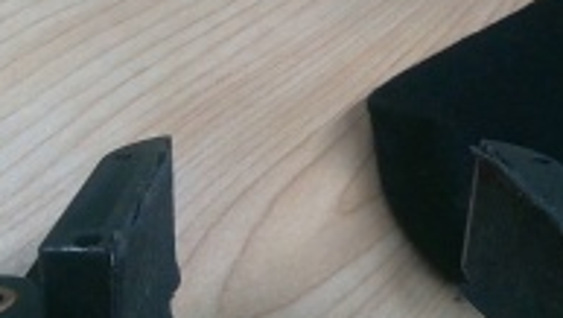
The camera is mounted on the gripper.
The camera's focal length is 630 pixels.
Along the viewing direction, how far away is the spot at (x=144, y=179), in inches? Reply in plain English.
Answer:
The camera is separated from the spot at (x=144, y=179) by 3.4 inches.
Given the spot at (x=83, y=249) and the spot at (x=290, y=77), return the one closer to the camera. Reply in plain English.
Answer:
Of the two, the spot at (x=83, y=249) and the spot at (x=290, y=77), the one nearest the camera is the spot at (x=83, y=249).
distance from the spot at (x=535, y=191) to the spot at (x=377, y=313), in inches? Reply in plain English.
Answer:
The 3D distance between the spot at (x=535, y=191) and the spot at (x=377, y=313) comes to 2.2 inches.
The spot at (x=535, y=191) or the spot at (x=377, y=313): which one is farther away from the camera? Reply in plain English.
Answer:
From the camera's viewpoint, the farther of the spot at (x=535, y=191) and the spot at (x=377, y=313) is the spot at (x=377, y=313).
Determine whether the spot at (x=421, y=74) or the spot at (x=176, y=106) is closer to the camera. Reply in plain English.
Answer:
Between the spot at (x=421, y=74) and the spot at (x=176, y=106), the one closer to the camera is the spot at (x=176, y=106).
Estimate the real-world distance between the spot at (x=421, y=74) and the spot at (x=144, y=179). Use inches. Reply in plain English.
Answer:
Measured in 3D, the distance from the spot at (x=421, y=74) to the spot at (x=144, y=179) is 4.3 inches.
